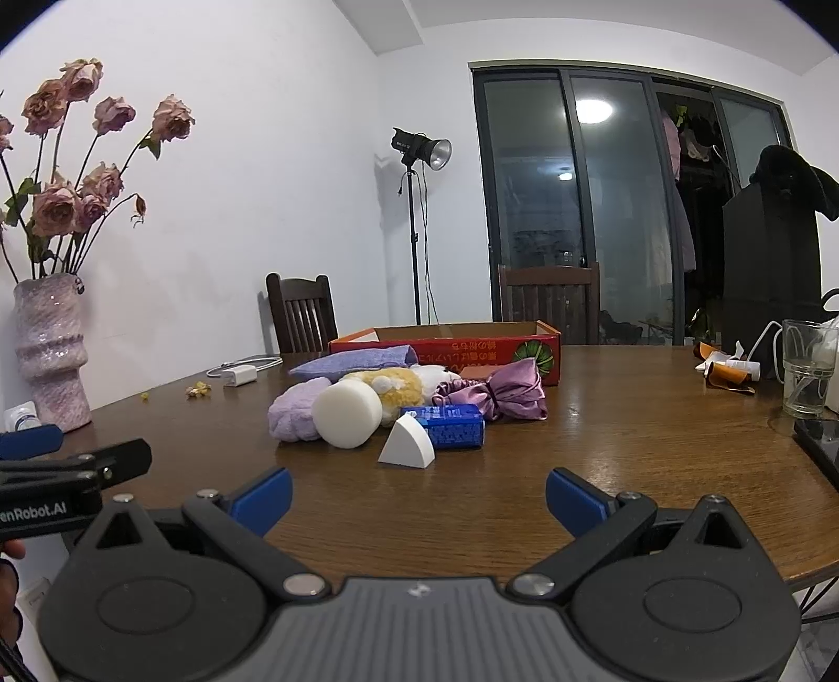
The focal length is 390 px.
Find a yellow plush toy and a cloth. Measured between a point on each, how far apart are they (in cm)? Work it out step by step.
Yellow plush toy: at (397, 387), depth ≈ 37.2 cm
Cloth: at (514, 392), depth ≈ 38.1 cm
Difference in the image plane ≈ 11.5 cm
Depth difference = 38.1 - 37.2 = 0.9 cm
Straight-line distance = √(difference in the image plane² + depth difference²) = √(11.5² + 0.9²) = 11.5 cm
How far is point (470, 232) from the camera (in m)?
2.076
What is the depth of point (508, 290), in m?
1.477
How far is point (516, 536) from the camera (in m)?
0.201
